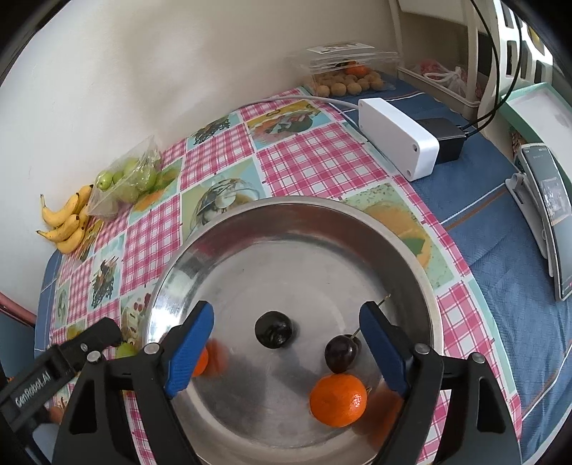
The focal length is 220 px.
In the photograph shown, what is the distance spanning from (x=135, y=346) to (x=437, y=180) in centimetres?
38.6

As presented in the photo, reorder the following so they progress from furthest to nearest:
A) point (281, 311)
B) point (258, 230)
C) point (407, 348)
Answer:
point (258, 230) → point (281, 311) → point (407, 348)

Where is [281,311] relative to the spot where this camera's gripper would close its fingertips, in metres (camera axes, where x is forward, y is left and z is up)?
(0.044, 0.004, -0.016)

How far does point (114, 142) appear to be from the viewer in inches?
13.44

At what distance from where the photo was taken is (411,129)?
0.538ft

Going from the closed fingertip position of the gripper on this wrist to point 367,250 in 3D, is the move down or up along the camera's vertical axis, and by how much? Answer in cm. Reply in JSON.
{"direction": "up", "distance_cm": 3.3}

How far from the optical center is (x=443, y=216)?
0.542ft

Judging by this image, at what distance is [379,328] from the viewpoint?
3.20 inches

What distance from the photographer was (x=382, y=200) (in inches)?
7.60

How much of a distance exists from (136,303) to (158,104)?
1.258 ft

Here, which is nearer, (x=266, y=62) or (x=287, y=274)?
(x=287, y=274)

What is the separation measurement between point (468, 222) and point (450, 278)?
0.213 feet

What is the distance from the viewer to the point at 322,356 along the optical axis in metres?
0.146

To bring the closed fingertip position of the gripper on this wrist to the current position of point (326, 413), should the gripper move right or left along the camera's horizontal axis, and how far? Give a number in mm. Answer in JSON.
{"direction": "right", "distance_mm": 24}

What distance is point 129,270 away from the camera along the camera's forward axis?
25.7 centimetres

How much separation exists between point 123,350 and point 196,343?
0.167 meters

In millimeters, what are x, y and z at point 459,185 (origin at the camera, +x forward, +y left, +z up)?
(173, -187, 64)

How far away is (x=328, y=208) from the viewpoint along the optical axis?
0.542 feet

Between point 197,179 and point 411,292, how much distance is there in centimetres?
29.8

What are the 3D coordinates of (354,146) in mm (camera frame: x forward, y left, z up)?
(236, -83, 120)

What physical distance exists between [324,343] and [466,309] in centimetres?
11.9

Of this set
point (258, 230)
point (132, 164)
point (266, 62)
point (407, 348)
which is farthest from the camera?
point (132, 164)

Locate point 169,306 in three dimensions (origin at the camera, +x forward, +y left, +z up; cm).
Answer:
(18.3, 10.9, -5.7)

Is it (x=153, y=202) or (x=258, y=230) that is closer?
(x=258, y=230)

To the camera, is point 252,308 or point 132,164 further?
point 132,164

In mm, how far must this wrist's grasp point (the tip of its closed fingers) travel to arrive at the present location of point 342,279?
60

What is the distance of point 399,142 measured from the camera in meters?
0.182
